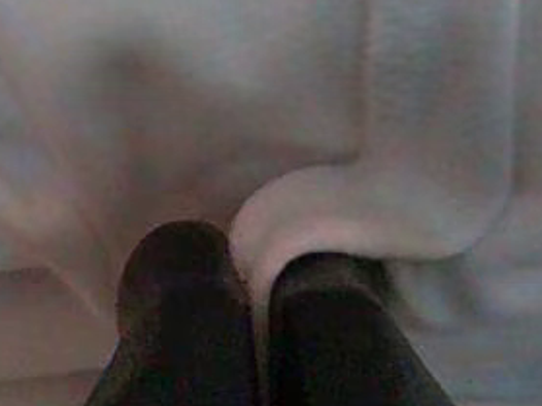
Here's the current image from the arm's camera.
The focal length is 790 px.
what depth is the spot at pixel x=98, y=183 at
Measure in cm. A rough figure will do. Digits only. 9
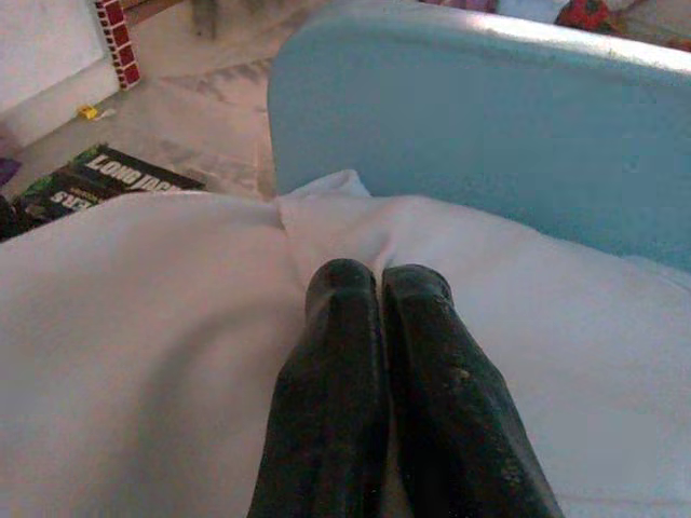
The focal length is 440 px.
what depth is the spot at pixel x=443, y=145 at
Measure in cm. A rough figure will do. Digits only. 19
